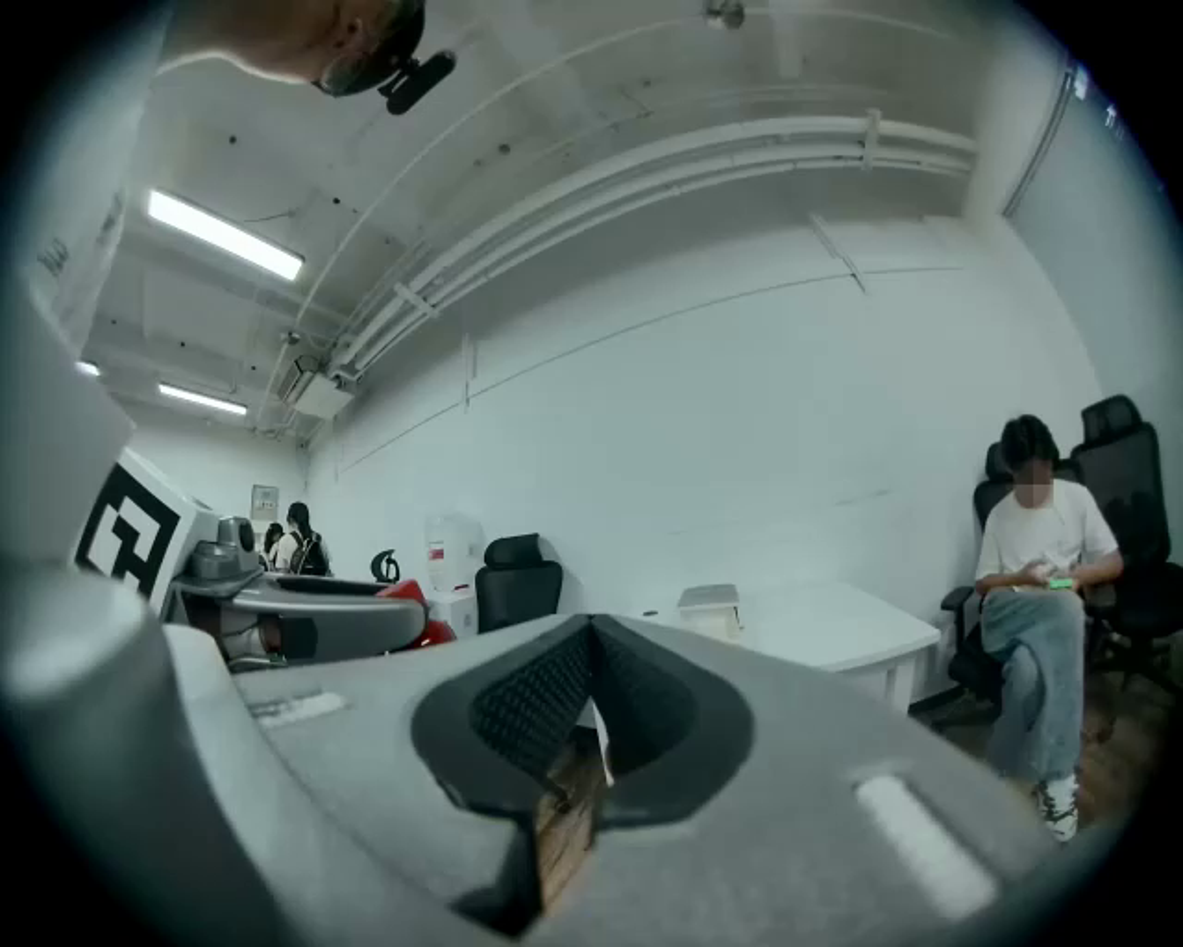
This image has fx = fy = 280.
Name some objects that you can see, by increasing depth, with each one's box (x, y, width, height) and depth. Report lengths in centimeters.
white box: [678, 584, 63, 60]; 76.0 cm
black office chair: [370, 549, 31, 37]; 128.7 cm
black office chair: [475, 535, 89, 99]; 132.1 cm
white box: [429, 590, 50, 50]; 132.7 cm

